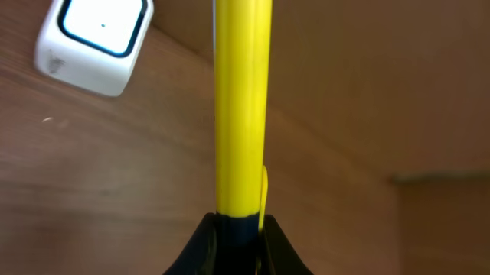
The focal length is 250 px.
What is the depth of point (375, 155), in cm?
60.0
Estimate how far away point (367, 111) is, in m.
0.458
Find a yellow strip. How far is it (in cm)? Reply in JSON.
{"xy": [242, 14], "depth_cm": 5.7}
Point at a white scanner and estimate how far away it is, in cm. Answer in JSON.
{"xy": [93, 33], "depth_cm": 26.0}
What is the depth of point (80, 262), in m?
0.265
